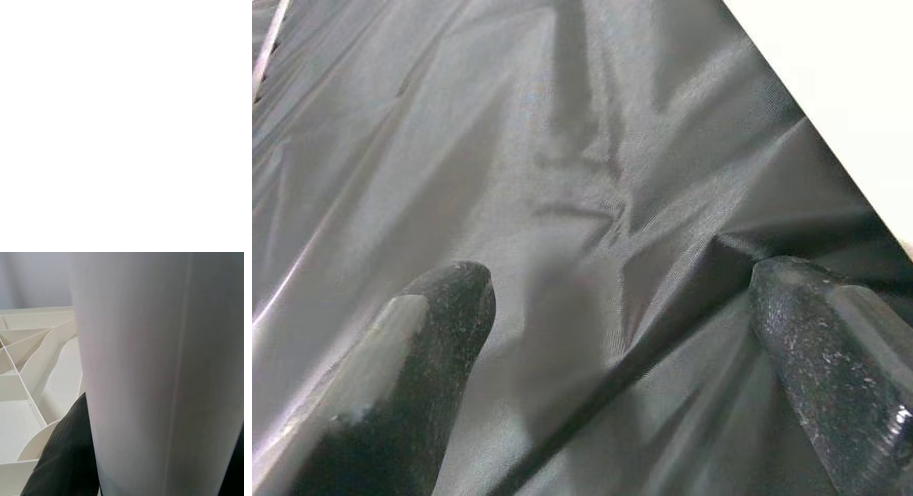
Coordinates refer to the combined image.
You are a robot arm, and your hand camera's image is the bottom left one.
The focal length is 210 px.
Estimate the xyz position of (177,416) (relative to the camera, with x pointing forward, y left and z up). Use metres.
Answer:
(0.051, -0.014, -0.011)

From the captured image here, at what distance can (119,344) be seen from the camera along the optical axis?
47 mm

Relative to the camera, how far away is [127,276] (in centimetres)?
4.0

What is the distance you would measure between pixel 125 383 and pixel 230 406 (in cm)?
2.8

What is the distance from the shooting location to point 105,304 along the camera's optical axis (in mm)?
45

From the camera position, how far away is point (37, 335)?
0.34m

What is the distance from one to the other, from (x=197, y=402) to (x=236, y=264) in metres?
0.03

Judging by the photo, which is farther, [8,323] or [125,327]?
[8,323]

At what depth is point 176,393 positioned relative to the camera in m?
0.05

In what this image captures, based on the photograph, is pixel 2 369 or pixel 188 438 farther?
pixel 2 369

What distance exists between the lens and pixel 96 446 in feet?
0.20

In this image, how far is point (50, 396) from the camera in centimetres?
22.9

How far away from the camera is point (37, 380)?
25.9 cm

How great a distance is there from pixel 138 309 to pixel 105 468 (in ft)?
0.15

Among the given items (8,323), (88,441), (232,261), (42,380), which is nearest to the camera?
(232,261)

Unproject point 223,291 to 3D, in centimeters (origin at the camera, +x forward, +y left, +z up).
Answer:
(3.8, -2.0, 1.6)

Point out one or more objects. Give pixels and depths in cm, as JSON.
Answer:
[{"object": "leg", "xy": [182, 374], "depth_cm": 4.6}]
